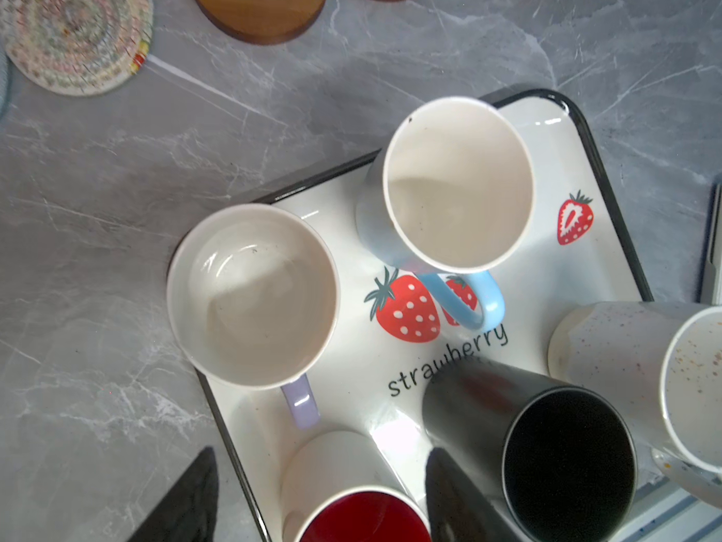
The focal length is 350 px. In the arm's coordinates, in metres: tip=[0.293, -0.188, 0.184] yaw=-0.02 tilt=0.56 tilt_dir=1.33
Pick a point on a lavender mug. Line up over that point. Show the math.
Lavender mug: at (251, 294)
Spot straight below the gripper: (297, 387)
Error right in the picture ≈ -0.029 m
Error up in the picture ≈ 0.048 m
Picture right, in the arm's axes = (cos(yaw), sin(yaw)) = (cos(-0.02), sin(-0.02)) = (1.000, -0.020)
Picture up, in the arm's axes = (-sin(yaw), cos(yaw)) = (0.020, 1.000)
Move = error right * picture right + error up * picture up = -0.029 * (1.000, -0.020) + 0.048 * (0.020, 1.000) = (-0.028, 0.049) m
Goal = tip + move = (0.293, -0.188) + (-0.028, 0.049) = (0.265, -0.139) m
Distance to move = sqrt((-0.028)^2 + 0.049^2) = 0.056 m
Lined up before moving (within 0.02 m)? 0.056 >= 0.02, so no
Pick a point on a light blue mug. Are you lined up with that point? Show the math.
Light blue mug: at (458, 182)
Spot straight below the gripper: (297, 387)
Error right in the picture ≈ 0.109 m
Error up in the picture ≈ 0.117 m
Picture right, in the arm's axes = (cos(yaw), sin(yaw)) = (cos(-0.02), sin(-0.02)) = (1.000, -0.020)
Picture up, in the arm's axes = (-sin(yaw), cos(yaw)) = (0.020, 1.000)
Move = error right * picture right + error up * picture up = 0.109 * (1.000, -0.020) + 0.117 * (0.020, 1.000) = (0.111, 0.115) m
Goal = tip + move = (0.293, -0.188) + (0.111, 0.115) = (0.404, -0.073) m
Distance to move = sqrt(0.111^2 + 0.115^2) = 0.160 m
Lined up (within 0.02 m)? 0.160 >= 0.02, so no
